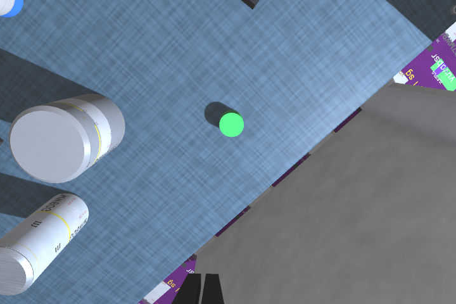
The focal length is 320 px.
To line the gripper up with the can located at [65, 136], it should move 14.4 centimeters left and 0.6 centimeters up.
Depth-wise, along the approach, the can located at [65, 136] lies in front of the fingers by 19.3 centimeters.
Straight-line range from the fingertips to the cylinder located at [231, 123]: 28.5 centimeters.
